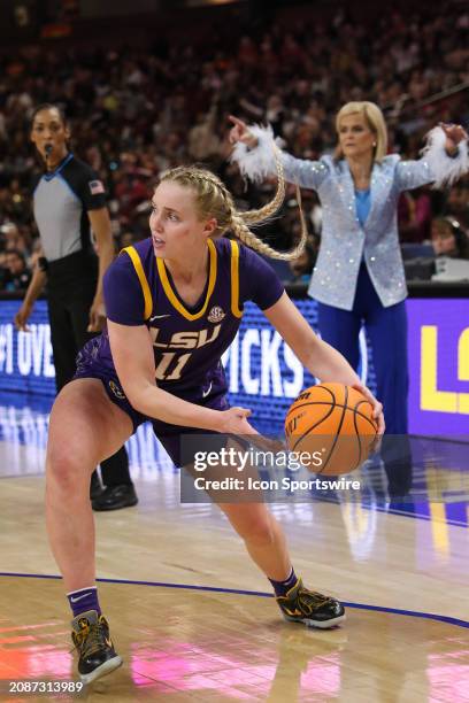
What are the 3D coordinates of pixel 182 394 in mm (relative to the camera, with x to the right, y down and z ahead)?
(-167, 138, 6853)

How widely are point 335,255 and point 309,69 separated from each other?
20860 mm

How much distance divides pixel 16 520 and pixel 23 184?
974 inches

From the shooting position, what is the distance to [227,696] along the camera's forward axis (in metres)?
5.72

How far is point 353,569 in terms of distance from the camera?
844 centimetres

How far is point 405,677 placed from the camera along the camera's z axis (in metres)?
5.97

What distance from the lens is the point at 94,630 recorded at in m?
6.12

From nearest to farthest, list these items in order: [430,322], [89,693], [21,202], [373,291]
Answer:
[89,693]
[373,291]
[430,322]
[21,202]

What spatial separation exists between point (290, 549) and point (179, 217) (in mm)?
3086

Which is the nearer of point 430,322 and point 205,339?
point 205,339

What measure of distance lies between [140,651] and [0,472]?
6862 mm

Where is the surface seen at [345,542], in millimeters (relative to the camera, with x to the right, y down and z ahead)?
(483, 833, 9342)

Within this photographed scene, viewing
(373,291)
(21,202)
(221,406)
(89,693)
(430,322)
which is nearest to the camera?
(89,693)

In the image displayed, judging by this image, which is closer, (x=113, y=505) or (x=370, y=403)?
(x=370, y=403)

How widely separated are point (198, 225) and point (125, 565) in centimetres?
258

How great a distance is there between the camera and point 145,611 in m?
7.32

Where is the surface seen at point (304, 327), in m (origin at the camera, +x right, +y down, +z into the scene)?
(0.22, -0.08, 6.86)

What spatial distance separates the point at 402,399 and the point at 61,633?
4.21 metres

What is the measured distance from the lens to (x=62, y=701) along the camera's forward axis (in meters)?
5.70

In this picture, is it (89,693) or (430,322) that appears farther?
(430,322)

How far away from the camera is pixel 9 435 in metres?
16.2

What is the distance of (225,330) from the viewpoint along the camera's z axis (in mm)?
6672

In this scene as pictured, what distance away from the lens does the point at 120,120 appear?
36688mm
